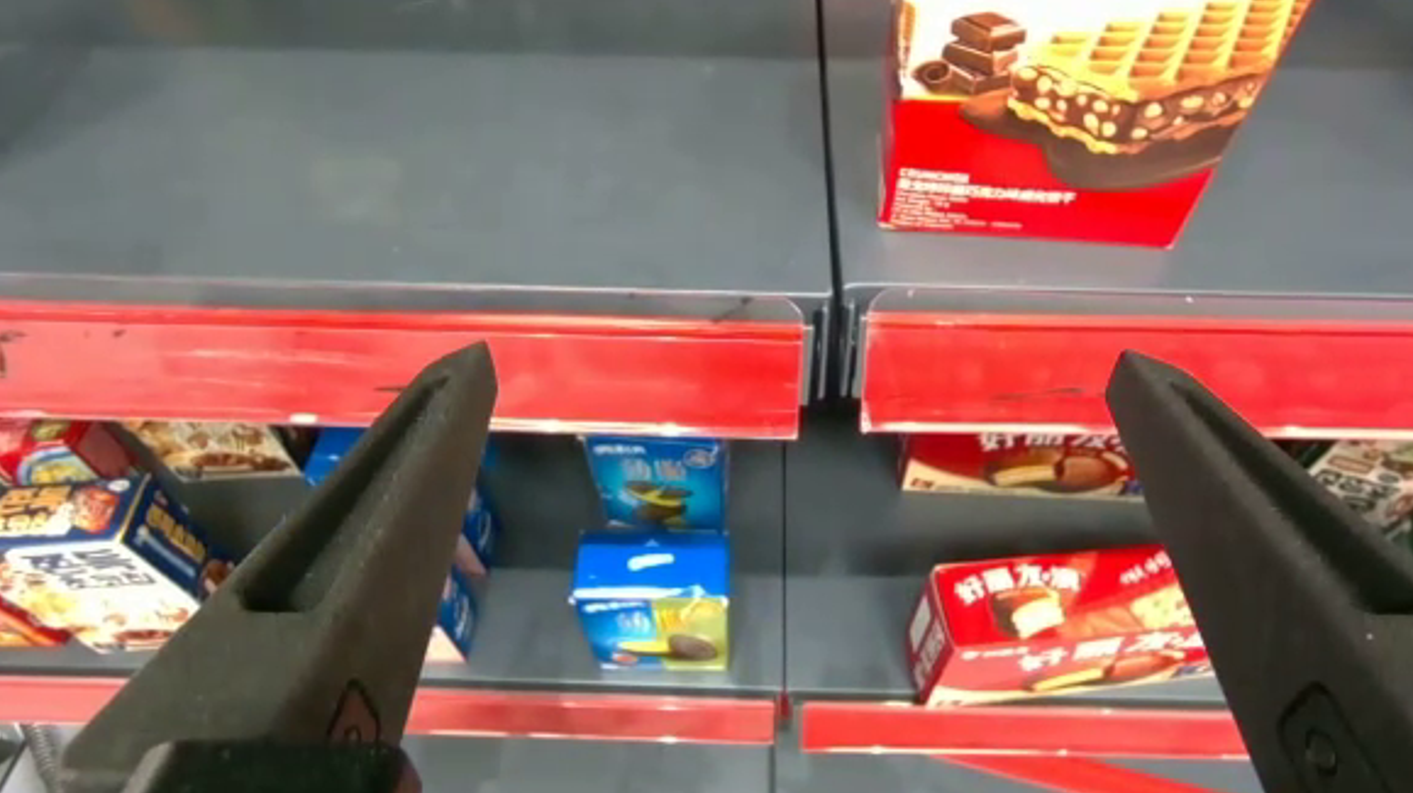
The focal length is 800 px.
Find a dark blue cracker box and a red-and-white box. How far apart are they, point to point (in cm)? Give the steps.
Dark blue cracker box: at (652, 577), depth ≈ 48.9 cm
Red-and-white box: at (1082, 67), depth ≈ 21.2 cm
Gap in the image plane ≈ 24.8 cm
Depth gap = 48.9 − 21.2 = 27.7 cm
Straight-line distance = √(gap in the image plane² + depth gap²) = √(24.8² + 27.7²) = 37.2 cm
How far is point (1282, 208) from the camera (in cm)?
27.0
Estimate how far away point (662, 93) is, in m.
0.316
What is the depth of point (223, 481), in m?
0.653
